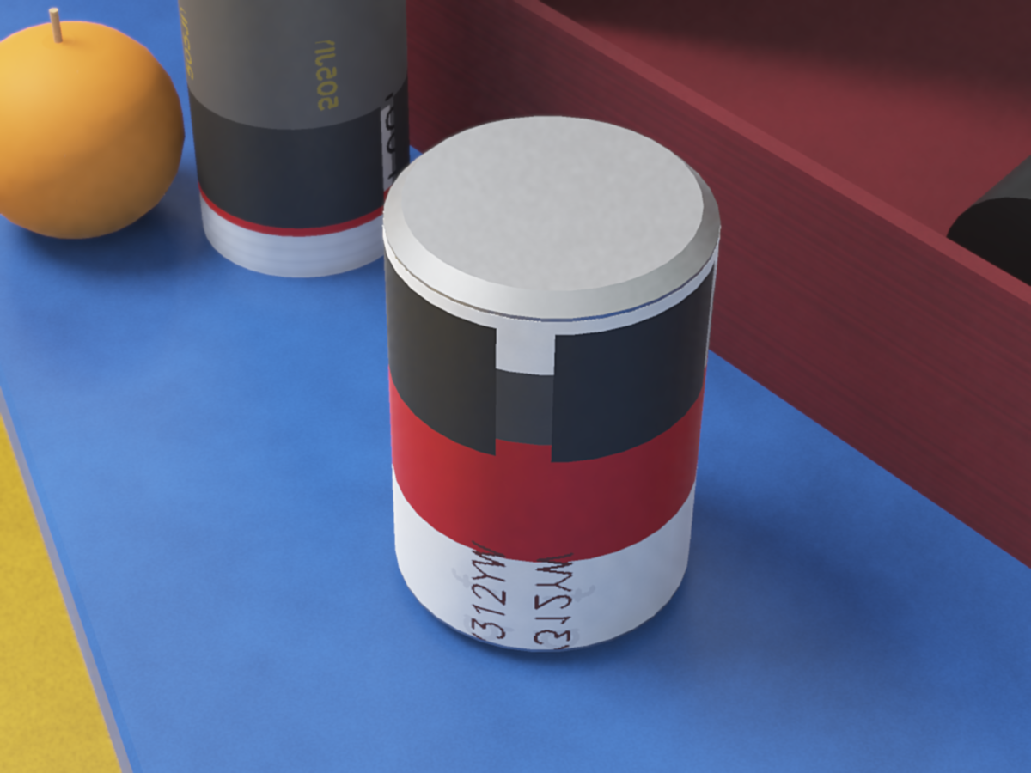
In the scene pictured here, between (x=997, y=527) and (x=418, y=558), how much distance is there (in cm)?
14.9

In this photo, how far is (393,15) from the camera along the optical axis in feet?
1.819

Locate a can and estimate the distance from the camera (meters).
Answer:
[546, 377], 0.417 meters

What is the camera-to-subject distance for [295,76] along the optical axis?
0.545 meters

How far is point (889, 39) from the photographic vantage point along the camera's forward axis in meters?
0.693

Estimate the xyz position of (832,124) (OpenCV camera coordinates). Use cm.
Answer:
(10.5, -8.6, 65.1)

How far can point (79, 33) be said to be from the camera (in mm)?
578

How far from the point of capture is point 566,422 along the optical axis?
1.394 feet

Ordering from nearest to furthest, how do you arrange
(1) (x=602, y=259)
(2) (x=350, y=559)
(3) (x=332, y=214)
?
(1) (x=602, y=259)
(2) (x=350, y=559)
(3) (x=332, y=214)

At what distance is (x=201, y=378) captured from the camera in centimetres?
55.4

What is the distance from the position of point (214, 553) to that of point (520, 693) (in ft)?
0.295

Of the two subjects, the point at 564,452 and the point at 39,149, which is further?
the point at 39,149

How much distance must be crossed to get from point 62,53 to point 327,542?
17.1cm

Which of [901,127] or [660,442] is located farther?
[901,127]

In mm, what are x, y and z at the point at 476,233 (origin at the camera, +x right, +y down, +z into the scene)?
(-8, -33, 422)

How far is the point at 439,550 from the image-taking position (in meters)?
0.464

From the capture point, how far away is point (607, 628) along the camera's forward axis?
0.472m

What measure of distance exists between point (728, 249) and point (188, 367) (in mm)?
155
